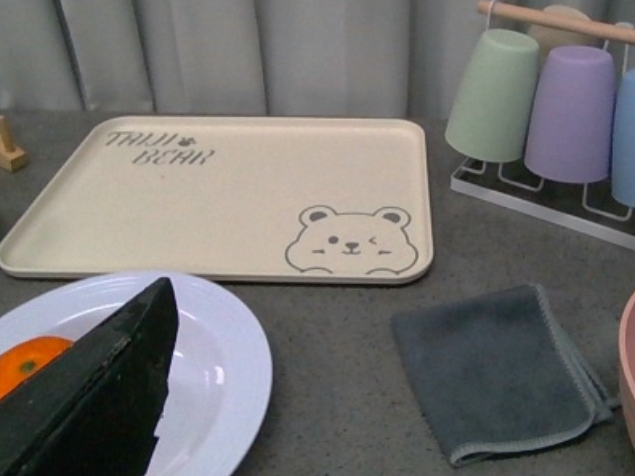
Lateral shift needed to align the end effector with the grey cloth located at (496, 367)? Right by 7.7 cm
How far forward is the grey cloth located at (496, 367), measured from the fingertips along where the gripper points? 24.0 cm
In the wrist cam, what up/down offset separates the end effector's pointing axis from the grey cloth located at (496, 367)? Down by 29.1 cm
